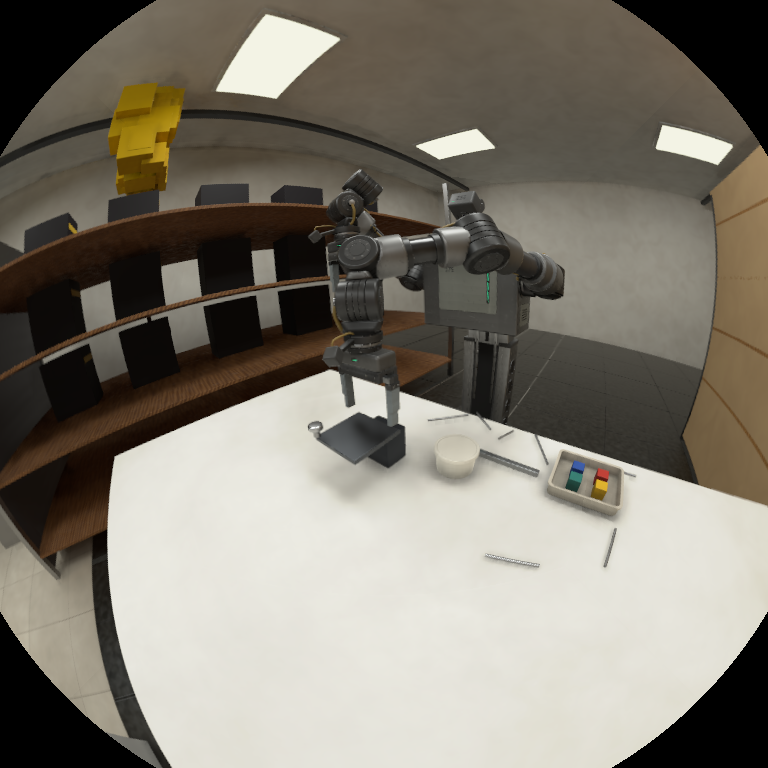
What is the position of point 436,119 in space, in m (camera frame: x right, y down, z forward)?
(0.720, -3.627, 2.363)

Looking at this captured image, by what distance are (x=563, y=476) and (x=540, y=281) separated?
469 millimetres

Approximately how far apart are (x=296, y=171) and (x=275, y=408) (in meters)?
4.383

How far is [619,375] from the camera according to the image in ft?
9.192

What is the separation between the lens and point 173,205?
216.3cm

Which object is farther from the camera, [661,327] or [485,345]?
[661,327]

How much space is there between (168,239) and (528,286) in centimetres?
200.7

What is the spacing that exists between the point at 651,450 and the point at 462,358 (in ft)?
8.964

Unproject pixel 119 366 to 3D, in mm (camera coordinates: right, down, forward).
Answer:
(-3324, -220, 2210)

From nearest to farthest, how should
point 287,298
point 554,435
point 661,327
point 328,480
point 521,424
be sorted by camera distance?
point 328,480 → point 554,435 → point 521,424 → point 287,298 → point 661,327

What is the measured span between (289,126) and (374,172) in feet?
8.695

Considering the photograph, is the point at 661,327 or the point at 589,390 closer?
the point at 589,390

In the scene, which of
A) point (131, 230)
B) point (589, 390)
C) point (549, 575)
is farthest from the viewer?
point (589, 390)

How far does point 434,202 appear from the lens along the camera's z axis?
230.77 inches

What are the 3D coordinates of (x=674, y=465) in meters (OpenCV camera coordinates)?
(2.281, 0.640, 1.143)

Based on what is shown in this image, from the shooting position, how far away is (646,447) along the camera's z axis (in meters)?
1.428

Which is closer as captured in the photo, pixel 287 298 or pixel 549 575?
pixel 549 575

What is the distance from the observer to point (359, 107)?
206.5 centimetres

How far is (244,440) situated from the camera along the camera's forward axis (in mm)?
671

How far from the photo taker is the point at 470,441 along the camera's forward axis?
53.6 cm

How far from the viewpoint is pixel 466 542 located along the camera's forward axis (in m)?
0.364

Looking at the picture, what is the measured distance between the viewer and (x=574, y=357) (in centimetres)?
357.8

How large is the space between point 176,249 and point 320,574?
2357 millimetres
